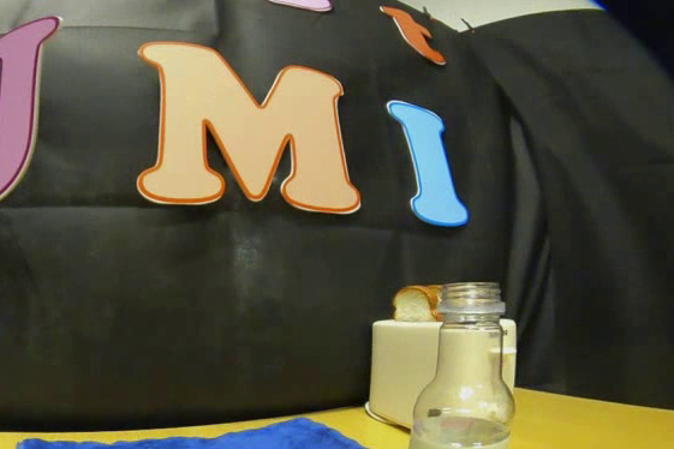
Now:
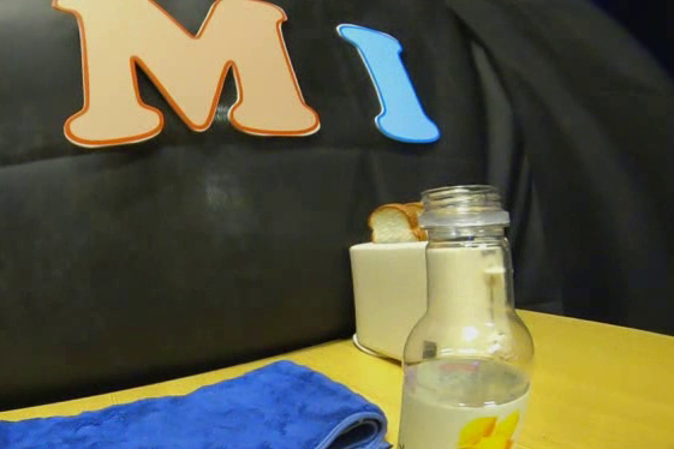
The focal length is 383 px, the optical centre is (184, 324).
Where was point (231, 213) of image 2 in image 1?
[272, 280]
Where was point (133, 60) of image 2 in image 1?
[205, 123]
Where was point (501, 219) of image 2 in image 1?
[501, 309]
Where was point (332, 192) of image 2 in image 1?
[362, 269]
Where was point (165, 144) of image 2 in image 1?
[222, 209]
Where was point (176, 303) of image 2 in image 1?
[210, 354]
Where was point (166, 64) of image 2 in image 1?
[233, 131]
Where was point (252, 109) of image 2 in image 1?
[303, 184]
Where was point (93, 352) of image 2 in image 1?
[126, 389]
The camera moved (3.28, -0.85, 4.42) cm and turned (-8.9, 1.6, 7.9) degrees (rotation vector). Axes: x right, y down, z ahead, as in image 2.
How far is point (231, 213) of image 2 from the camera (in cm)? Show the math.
Match in image 1: (272, 280)
Lens distortion: too large to triangulate
Depth ≈ 45.4 cm
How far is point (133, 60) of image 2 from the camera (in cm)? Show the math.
Match in image 1: (205, 123)
Lens distortion: too large to triangulate
Depth ≈ 36.5 cm
